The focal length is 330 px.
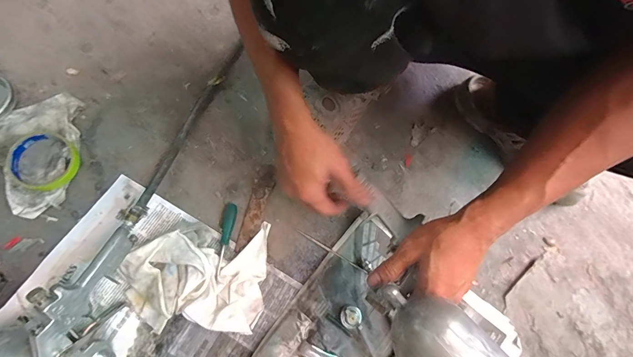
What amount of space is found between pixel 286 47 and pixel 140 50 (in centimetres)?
50.3

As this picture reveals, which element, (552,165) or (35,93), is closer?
(552,165)

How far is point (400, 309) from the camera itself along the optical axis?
0.300 meters

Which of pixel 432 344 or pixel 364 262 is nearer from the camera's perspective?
pixel 432 344

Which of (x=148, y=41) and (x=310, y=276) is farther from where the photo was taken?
(x=148, y=41)

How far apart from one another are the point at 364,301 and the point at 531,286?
26.2cm

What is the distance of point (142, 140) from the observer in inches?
21.50

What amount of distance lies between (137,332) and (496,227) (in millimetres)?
468

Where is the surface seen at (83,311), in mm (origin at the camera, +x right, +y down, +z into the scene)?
(-279, 159, 395)

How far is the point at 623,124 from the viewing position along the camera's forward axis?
0.255 metres

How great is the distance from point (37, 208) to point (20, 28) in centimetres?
35.3

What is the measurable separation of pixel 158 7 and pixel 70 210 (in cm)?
40.4

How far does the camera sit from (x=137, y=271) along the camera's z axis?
44.4cm

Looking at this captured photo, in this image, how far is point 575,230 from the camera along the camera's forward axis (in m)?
0.551

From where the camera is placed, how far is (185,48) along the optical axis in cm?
61.1

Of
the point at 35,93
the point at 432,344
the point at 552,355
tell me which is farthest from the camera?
the point at 35,93

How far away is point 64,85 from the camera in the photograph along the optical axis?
22.37 inches

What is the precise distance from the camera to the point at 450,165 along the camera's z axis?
1.866 feet

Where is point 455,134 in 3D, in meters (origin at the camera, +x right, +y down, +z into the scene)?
(0.246, -0.078, 0.583)

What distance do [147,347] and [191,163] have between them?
0.887 ft

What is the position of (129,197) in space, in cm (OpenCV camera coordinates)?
(-29.1, 2.9, 51.2)

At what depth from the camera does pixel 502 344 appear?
0.477m

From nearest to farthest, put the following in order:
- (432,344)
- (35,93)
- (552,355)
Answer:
1. (432,344)
2. (552,355)
3. (35,93)
